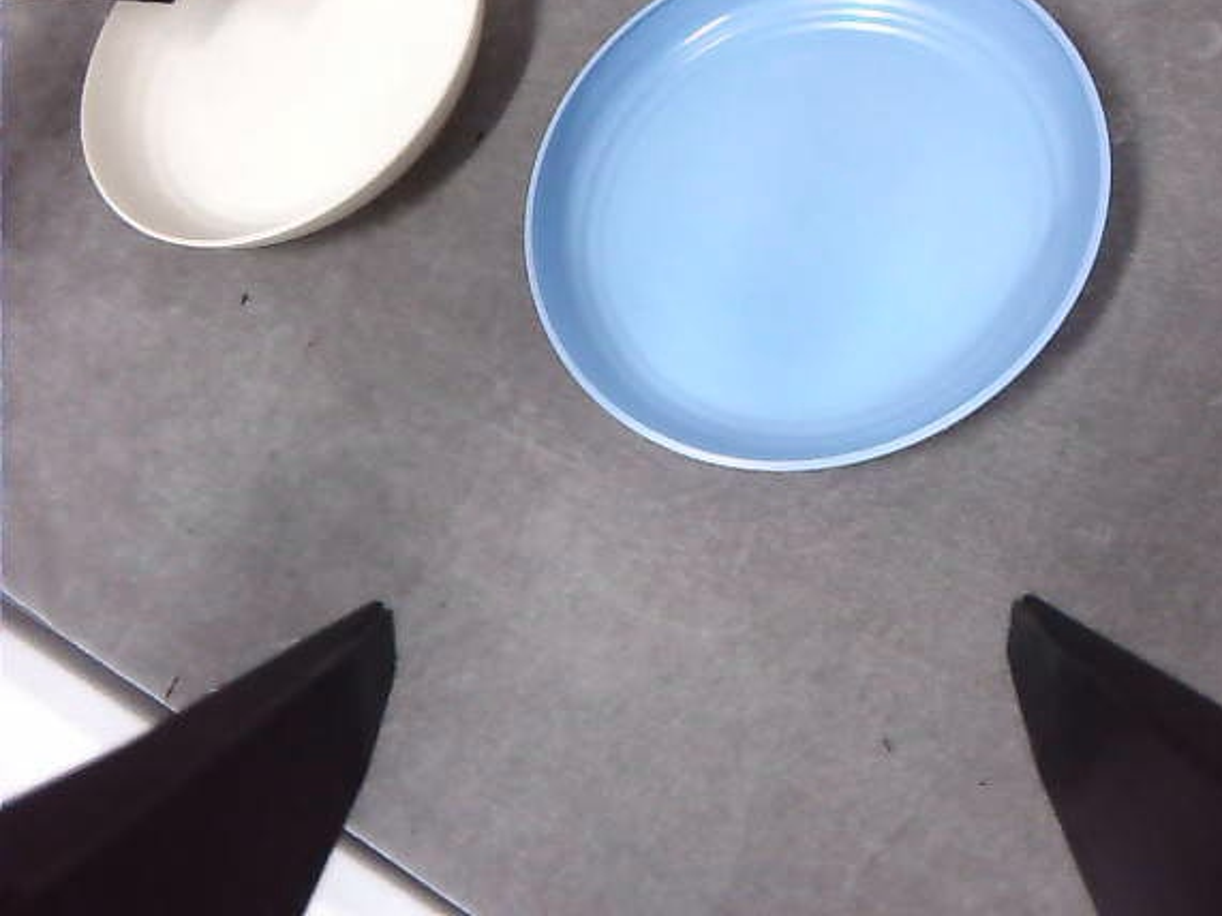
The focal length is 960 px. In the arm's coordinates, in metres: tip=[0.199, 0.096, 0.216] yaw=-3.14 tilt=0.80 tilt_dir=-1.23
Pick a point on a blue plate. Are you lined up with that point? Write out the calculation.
Blue plate: pixel (820, 200)
Spot straight below the gripper: (900, 718)
Offset right in the picture ≈ -0.016 m
Offset up in the picture ≈ 0.179 m
Picture right, in the arm's axes = (cos(yaw), sin(yaw)) = (cos(-3.14), sin(-3.14)) = (-1.000, -0.002)
Picture up, in the arm's axes = (-sin(yaw), cos(yaw)) = (0.002, -1.000)
Move = offset right × picture right + offset up × picture up = -0.016 × (-1.000, -0.002) + 0.179 × (0.002, -1.000) = (0.016, -0.179) m
Target = tip + move = (0.199, 0.096) + (0.016, -0.179) = (0.215, -0.083) m
Length of the move = √(0.016² + (-0.179)²) = 0.180 m
Lined up (within 0.02 m)? 0.180 ≥ 0.02, so no
